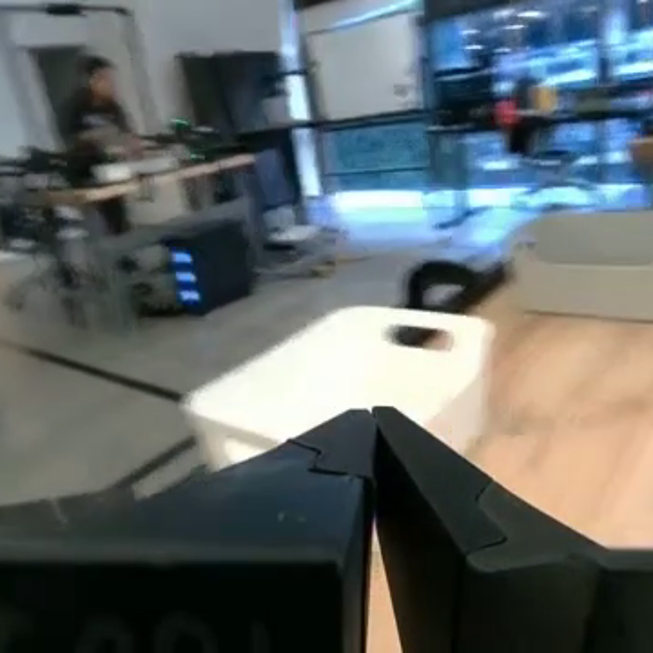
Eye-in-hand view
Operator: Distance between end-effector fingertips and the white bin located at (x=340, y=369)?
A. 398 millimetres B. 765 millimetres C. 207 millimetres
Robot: A
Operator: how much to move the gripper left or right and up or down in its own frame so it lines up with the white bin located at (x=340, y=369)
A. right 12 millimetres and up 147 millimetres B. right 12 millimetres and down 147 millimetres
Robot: B
